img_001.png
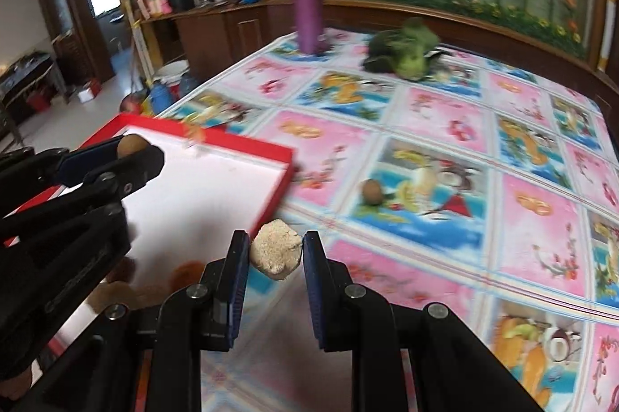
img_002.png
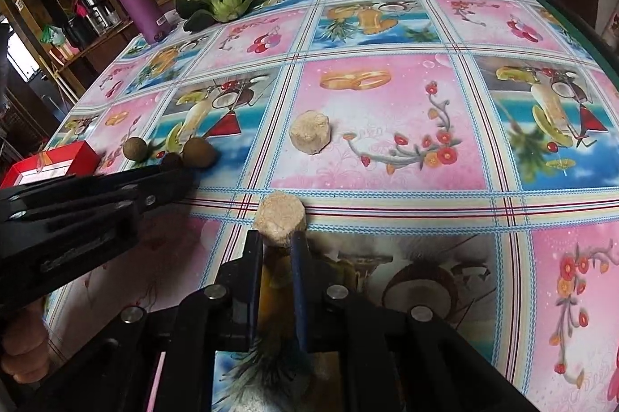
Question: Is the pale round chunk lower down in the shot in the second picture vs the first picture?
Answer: No

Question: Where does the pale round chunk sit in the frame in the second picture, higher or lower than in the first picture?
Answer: Higher

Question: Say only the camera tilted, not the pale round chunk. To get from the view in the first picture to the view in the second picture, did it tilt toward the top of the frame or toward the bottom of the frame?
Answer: Toward the bottom of the frame

